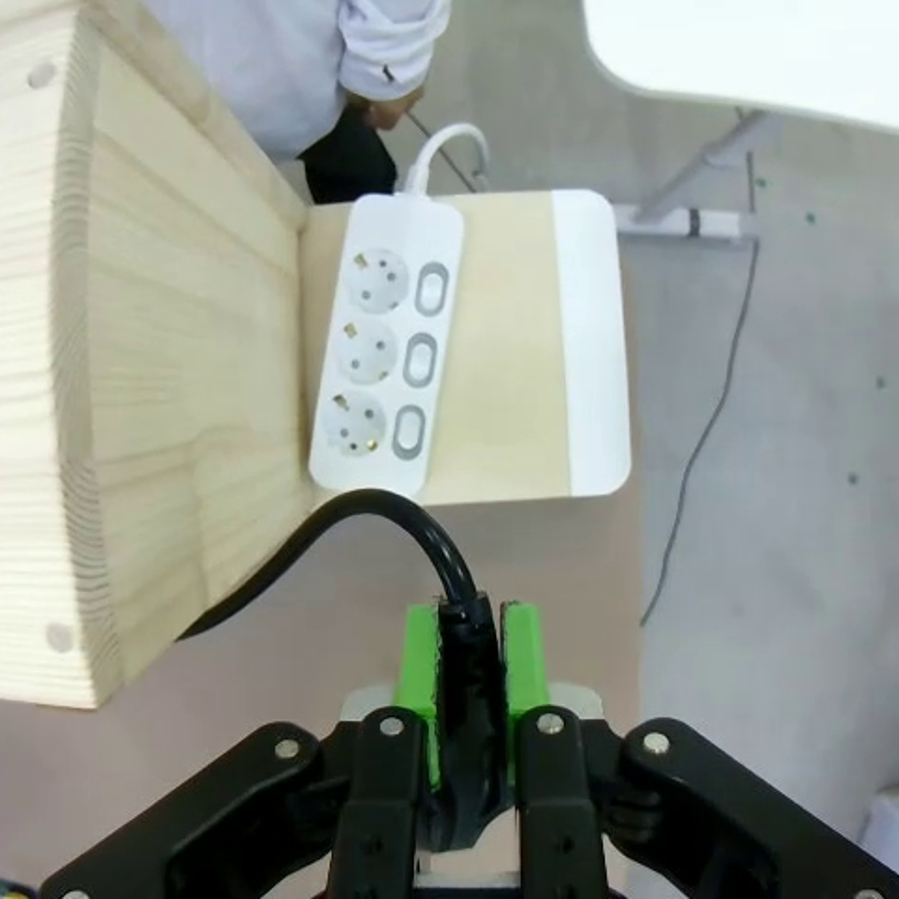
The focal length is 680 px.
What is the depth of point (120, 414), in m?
0.17
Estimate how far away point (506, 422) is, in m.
0.43
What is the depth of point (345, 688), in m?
0.50
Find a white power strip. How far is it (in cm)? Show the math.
Pixel: (403, 248)
Edge pixels: (330, 335), (444, 353)
Apparent size = sqrt((444 - 330)^2 + (353 - 335)^2) = 115 px
Actual size ≈ 6.7 cm
Distance from the camera = focal length * actual size / apparent size = 680 * 6.7 / 115 = 39.6 cm
